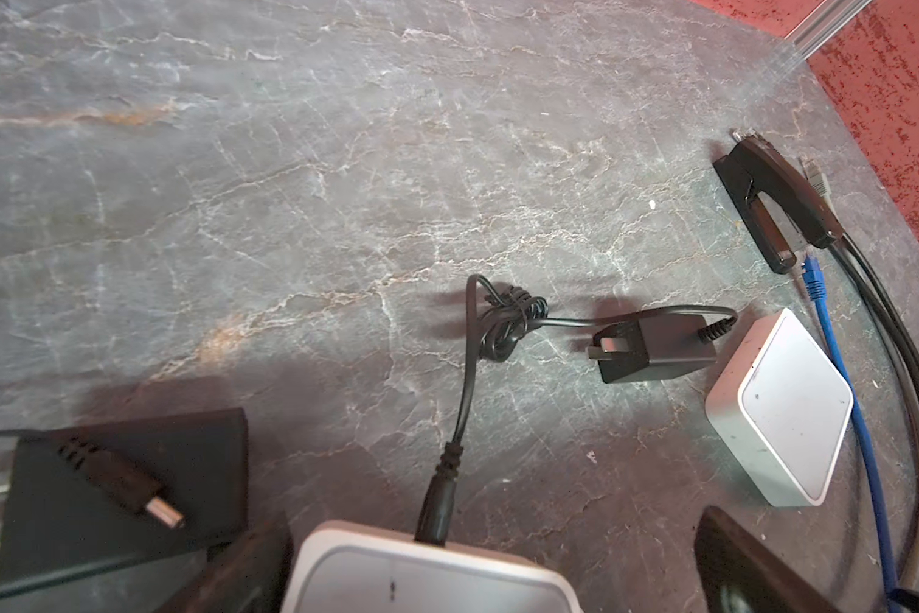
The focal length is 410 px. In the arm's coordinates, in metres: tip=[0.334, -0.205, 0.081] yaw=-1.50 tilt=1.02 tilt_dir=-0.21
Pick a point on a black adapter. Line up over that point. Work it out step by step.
Black adapter: pixel (653, 348)
Where the gripper would land: (409, 536)
Gap right in the image ≈ 0.100 m
Gap up in the image ≈ 0.071 m
Image right, in the arm's axes = (cos(yaw), sin(yaw)) = (cos(-1.50), sin(-1.50)) = (0.071, -0.997)
Image up, in the arm's axes = (-sin(yaw), cos(yaw)) = (0.997, 0.071)
Move = gap right · image right + gap up · image up = 0.100 · (0.071, -0.997) + 0.071 · (0.997, 0.071) = (0.078, -0.095) m
Target = tip + move = (0.334, -0.205) + (0.078, -0.095) = (0.412, -0.300) m
Length of the move = √(0.078² + (-0.095)²) = 0.123 m
Lined up to begin with (within 0.02 m)? 0.123 ≥ 0.02, so no
